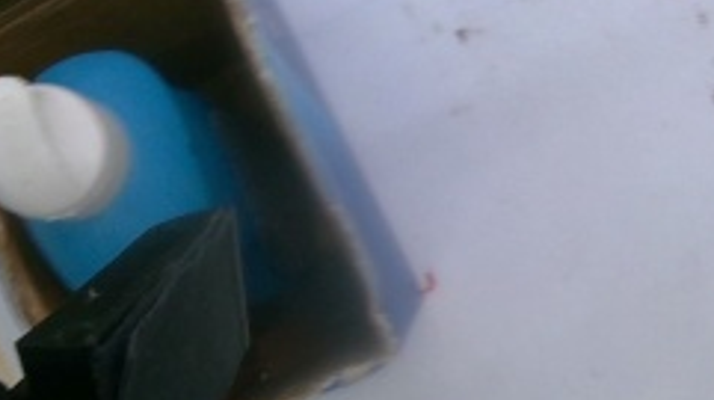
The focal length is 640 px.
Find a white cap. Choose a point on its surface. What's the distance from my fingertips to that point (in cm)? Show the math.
Where the fingertips would meet: at (491, 256), depth ~ 11.2 cm
White cap: at (42, 146), depth ~ 15.3 cm
Forward = object depth - fingertip depth = 15.3 - 11.2 = 4.1 cm
Right of the fingertips ~ -10.4 cm
Down from the fingertips ~ -2.4 cm
Total distance = sqrt(forward**2 + right**2 + down**2) = sqrt(4.1**2 + (-10.4)**2 + (-2.4)**2) = 11.4 cm
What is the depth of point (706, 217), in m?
0.34
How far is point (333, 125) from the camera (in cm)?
34.4
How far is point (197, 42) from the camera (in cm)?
26.8
